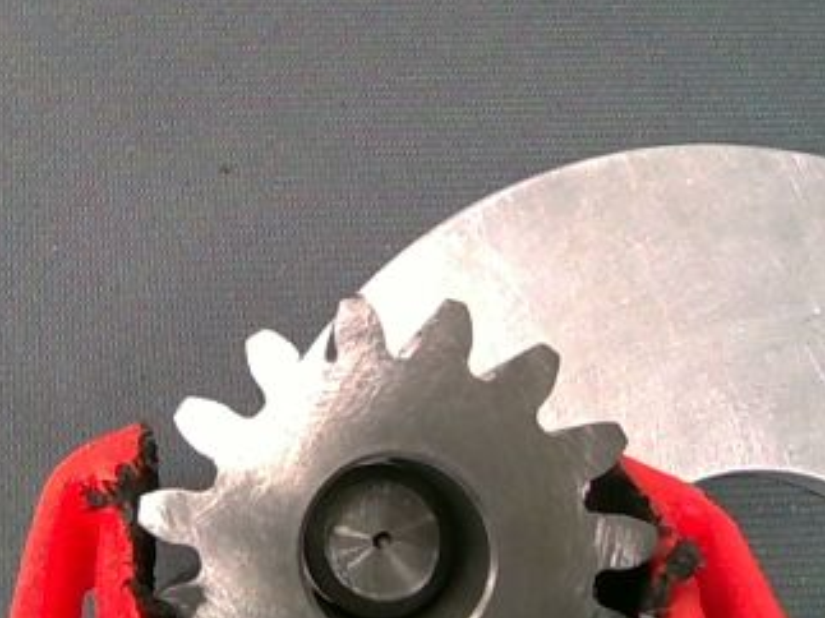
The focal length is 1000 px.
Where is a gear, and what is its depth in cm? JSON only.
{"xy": [402, 550], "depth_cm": 7.8}
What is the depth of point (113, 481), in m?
0.084
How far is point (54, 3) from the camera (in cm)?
13.9
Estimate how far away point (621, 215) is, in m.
0.125
